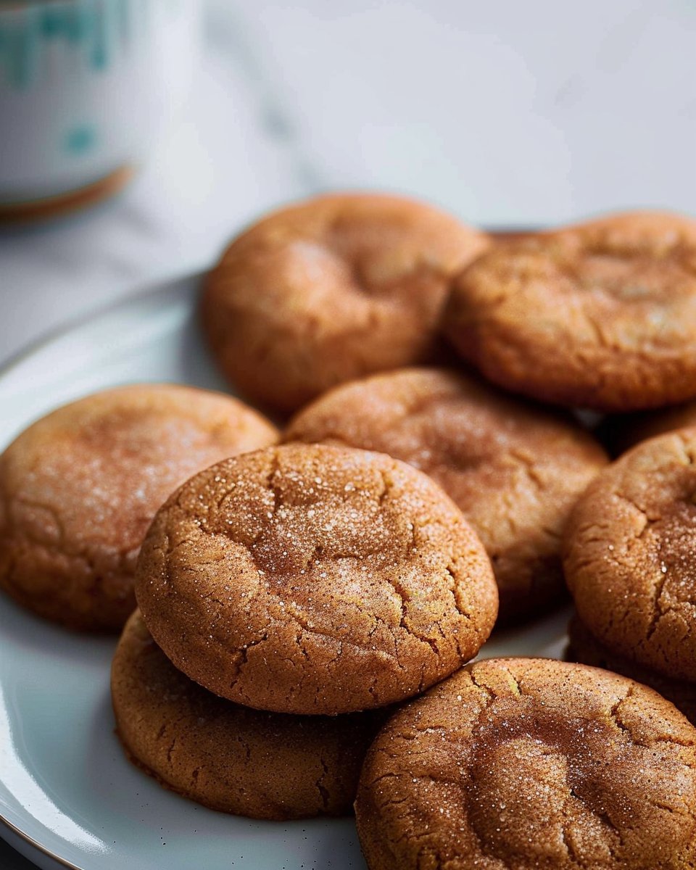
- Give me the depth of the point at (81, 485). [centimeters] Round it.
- 39 cm.
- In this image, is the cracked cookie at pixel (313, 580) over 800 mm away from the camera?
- Nope.
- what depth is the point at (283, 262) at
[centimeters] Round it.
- 46 cm.
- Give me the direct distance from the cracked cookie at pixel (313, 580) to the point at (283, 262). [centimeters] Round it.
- 14 cm.
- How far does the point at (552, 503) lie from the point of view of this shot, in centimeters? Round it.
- 39 cm.
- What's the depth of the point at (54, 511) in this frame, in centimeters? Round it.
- 39 cm.
